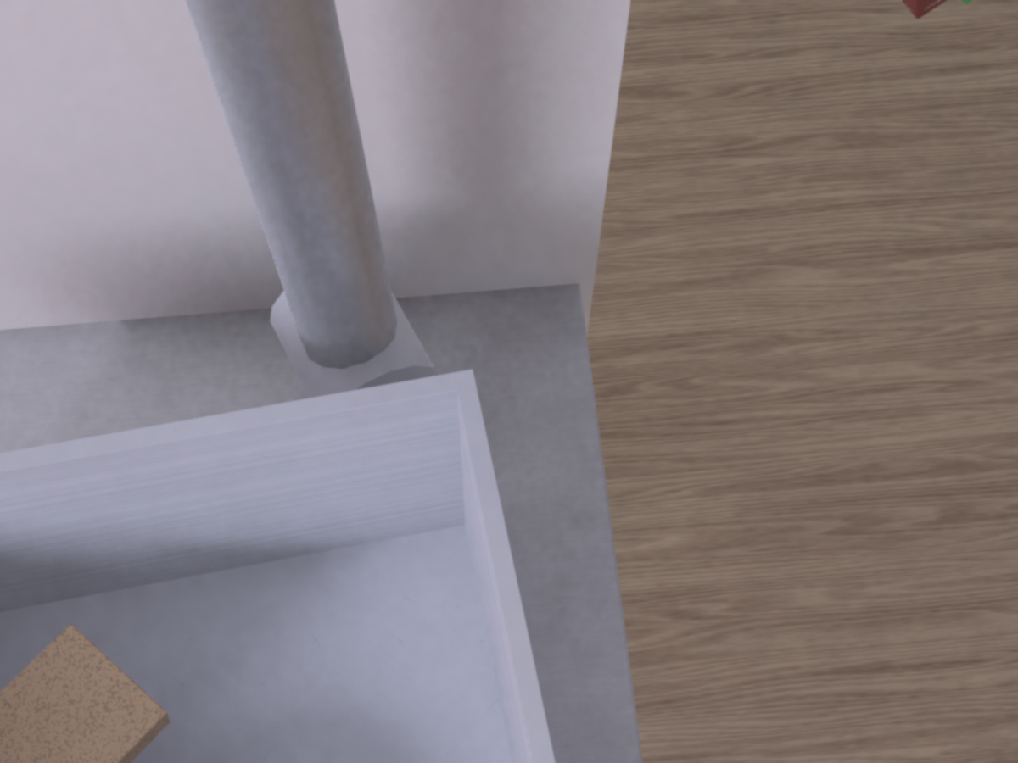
1. what depth is pixel 415,157 at
Approximately 87.3 centimeters
2. Of the two, pixel 38,479 and pixel 450,512, which one is farther back?
Pixel 450,512
3. Which is farther away in this picture, pixel 879,673 or pixel 348,31?
Pixel 879,673
4. From this vantage point, how far off is pixel 120,634?
Approximately 92.8 centimeters
5. distance camera pixel 97,511
Approximately 81.5 centimeters
